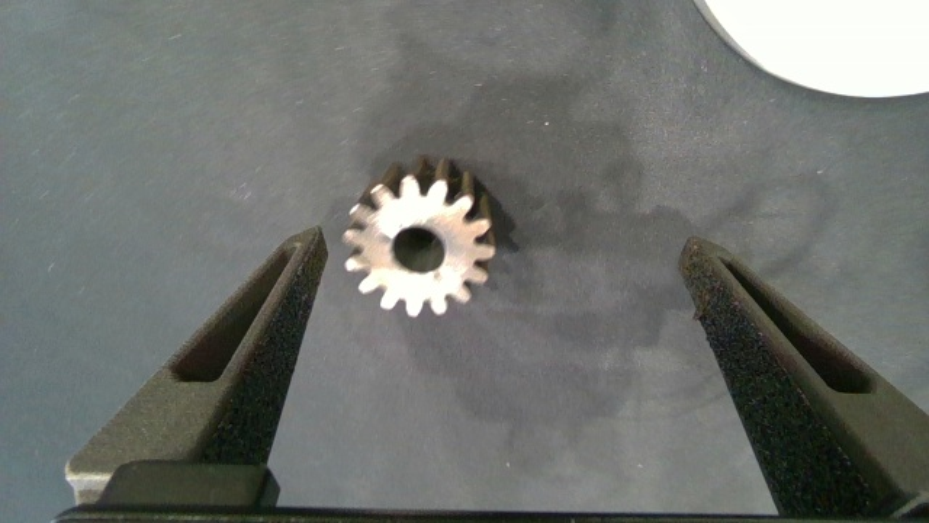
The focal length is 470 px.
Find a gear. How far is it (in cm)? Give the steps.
Location: (417, 234)
Edge pixels: (349, 245), (489, 230)
Span in pixels = sqrt((489 - 349)^2 + (245 - 230)^2) = 141 px
True span ≈ 4.0 cm
Distance from the camera = focal length * true span / span in pixels = 470 * 4.0 / 141 = 13.3 cm
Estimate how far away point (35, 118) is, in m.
0.143
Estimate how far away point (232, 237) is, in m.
0.159
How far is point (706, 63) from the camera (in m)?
0.135
